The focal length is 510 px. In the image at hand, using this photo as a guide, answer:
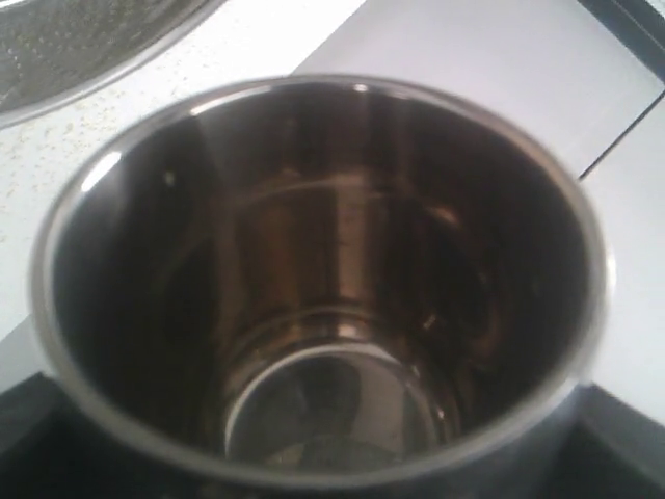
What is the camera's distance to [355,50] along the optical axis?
0.937m

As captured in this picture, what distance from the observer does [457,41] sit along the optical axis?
0.957 m

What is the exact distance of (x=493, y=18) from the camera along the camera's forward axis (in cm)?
97.4

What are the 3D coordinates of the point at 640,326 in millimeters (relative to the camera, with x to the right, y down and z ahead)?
(516, 167, 863)

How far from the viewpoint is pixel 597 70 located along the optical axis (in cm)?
96.5

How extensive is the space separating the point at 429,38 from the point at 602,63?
32.8cm

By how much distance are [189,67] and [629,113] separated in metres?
0.909

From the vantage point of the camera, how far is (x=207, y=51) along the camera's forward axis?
1.030 ft

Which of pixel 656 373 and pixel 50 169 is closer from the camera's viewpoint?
pixel 50 169

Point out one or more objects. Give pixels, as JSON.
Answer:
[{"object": "steel cup", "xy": [333, 313]}]

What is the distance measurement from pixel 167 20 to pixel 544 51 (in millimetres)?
931

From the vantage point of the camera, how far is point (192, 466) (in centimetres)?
6.3

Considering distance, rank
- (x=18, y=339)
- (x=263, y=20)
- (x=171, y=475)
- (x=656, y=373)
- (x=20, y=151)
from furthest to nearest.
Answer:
(x=656, y=373) > (x=18, y=339) > (x=263, y=20) > (x=20, y=151) > (x=171, y=475)

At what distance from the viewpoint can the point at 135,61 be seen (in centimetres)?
18.2

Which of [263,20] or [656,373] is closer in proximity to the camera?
[263,20]

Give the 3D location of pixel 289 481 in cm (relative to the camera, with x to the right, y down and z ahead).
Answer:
(-0.5, 3.0, 6.1)

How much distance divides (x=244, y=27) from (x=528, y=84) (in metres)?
0.747

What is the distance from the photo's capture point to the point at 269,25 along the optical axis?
1.175ft
